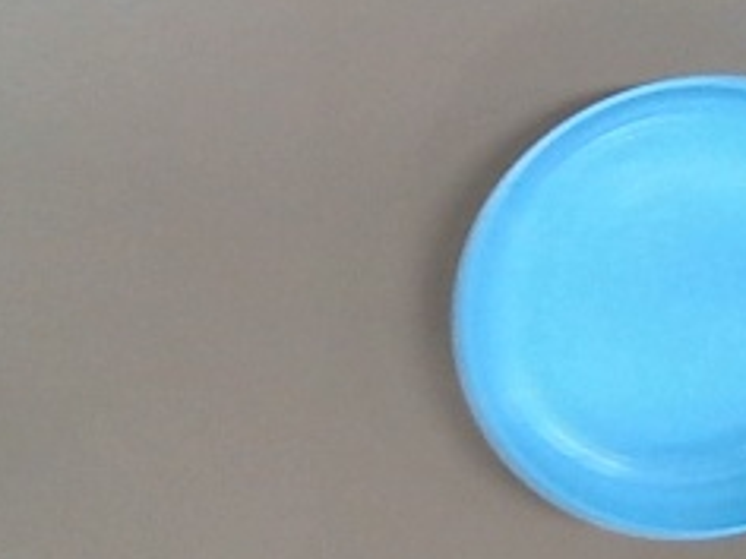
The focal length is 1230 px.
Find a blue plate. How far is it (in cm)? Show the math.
Pixel: (706, 279)
Opposite edges: (698, 77), (698, 538)
Size in the image = 538 - 77 = 461 px
True size ≈ 19.7 cm
Distance = focal length × true size / size in the image = 1230 × 19.7 / 461 = 52.6 cm
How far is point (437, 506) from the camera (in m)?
0.552
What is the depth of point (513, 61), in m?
0.505
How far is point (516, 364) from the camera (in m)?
0.524
